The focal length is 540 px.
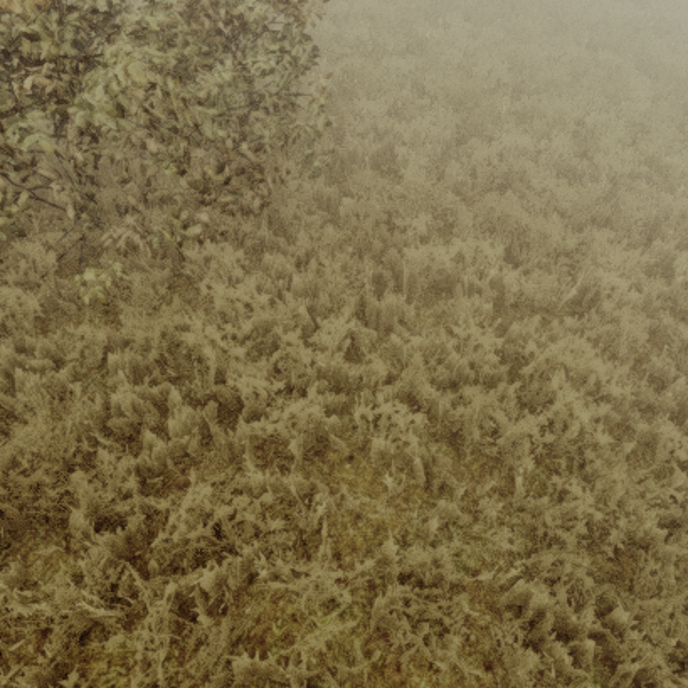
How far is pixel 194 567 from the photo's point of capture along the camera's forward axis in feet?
12.4

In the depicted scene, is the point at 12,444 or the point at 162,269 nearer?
the point at 12,444

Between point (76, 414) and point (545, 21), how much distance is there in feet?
37.1

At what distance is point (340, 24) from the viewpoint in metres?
9.59

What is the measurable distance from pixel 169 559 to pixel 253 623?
73cm

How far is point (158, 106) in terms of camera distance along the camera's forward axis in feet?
14.1

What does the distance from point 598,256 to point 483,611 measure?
3754 millimetres

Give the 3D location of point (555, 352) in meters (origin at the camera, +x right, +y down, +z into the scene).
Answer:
(1.80, 0.07, 4.38)

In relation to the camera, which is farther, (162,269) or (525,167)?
(525,167)

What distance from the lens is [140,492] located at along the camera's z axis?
13.2ft

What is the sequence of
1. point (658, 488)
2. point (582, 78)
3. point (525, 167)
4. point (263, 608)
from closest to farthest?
point (263, 608) < point (658, 488) < point (525, 167) < point (582, 78)

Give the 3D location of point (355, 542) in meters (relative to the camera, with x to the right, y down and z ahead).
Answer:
(0.10, 1.44, 3.91)

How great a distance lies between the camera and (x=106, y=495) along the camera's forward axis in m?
3.70

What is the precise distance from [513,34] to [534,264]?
21.6 feet

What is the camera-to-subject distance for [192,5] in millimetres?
5425

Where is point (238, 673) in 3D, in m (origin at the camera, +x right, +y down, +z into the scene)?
(-0.60, 1.91, 3.18)

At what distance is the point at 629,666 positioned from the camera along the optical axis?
306cm

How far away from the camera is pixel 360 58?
8915 millimetres

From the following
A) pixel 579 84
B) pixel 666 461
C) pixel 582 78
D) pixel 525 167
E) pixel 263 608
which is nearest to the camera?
pixel 263 608

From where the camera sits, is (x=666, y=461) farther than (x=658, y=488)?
Yes

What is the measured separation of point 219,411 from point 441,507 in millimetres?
1982

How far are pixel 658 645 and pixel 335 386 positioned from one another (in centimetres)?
304

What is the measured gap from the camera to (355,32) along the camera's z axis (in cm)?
866
